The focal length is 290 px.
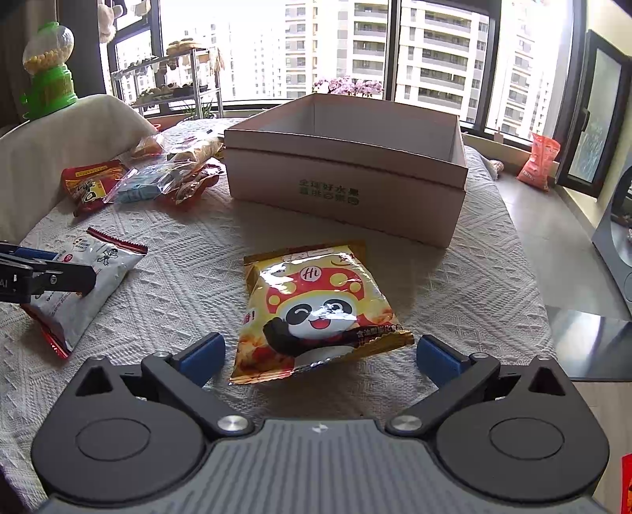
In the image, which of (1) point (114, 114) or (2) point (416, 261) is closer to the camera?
(2) point (416, 261)

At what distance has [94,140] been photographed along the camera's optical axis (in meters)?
0.316

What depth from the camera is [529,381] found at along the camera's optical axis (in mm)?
63

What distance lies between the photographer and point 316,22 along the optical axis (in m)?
1.546

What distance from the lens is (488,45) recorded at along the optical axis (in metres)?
1.252

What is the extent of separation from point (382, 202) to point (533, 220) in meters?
1.500

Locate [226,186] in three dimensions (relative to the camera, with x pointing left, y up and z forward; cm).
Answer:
(10.2, 8.8, 29.9)

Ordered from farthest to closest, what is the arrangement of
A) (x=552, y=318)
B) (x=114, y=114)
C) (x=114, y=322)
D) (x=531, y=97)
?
(x=531, y=97) > (x=552, y=318) > (x=114, y=114) > (x=114, y=322)

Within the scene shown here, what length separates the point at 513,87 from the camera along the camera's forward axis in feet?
4.671

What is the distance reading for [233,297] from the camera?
189 millimetres

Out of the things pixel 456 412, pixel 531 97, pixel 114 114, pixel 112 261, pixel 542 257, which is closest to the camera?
pixel 456 412

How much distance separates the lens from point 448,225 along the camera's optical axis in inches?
8.33

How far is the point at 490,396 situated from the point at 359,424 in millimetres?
47

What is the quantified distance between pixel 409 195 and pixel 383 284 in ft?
0.229

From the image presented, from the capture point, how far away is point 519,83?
1384mm

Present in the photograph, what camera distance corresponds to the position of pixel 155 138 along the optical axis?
383mm

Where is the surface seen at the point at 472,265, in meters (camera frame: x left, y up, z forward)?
(-0.121, 0.002, 0.214)

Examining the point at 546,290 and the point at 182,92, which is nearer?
the point at 546,290

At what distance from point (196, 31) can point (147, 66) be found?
0.480m

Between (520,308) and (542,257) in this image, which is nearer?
(520,308)

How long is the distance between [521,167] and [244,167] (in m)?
2.101

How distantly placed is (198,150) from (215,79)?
2.061m

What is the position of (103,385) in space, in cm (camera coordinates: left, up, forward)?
(6.5, -3.5, 6.6)
